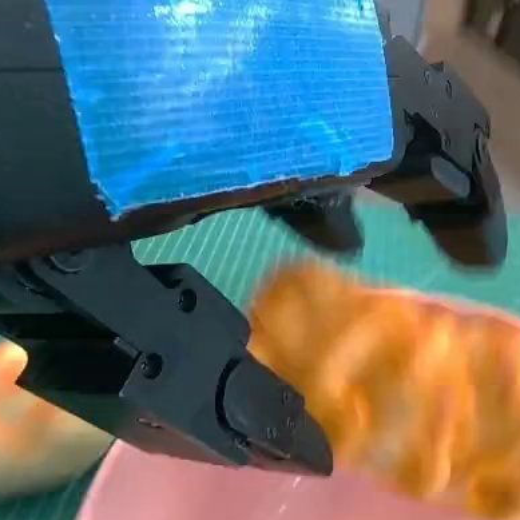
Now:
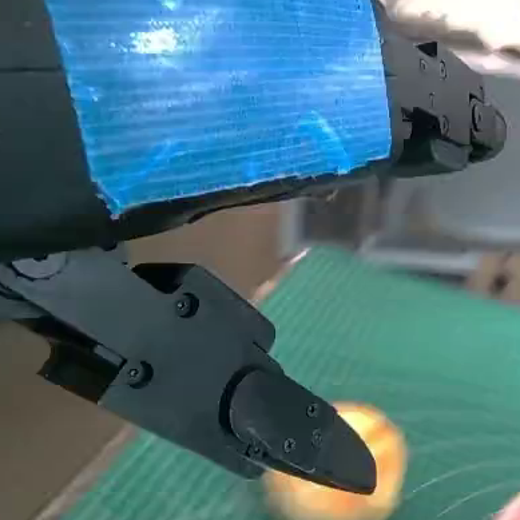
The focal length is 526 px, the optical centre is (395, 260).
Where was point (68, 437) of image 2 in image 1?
out of view
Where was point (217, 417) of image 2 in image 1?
on the gripper
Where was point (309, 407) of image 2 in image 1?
on the gripper
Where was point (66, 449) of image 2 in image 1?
out of view
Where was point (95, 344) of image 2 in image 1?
on the gripper
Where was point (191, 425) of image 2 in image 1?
on the gripper
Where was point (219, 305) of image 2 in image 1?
on the gripper
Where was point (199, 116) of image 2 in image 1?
on the gripper
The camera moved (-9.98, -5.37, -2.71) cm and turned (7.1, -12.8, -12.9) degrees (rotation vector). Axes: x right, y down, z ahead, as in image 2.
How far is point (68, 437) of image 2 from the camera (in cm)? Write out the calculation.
Match in image 1: out of view, so can't triangulate
Depth by eye ≈ 89.8 cm
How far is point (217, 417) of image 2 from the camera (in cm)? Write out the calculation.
Match in image 1: it moves with the camera, so can't triangulate
Depth by eye ≈ 8.7 cm
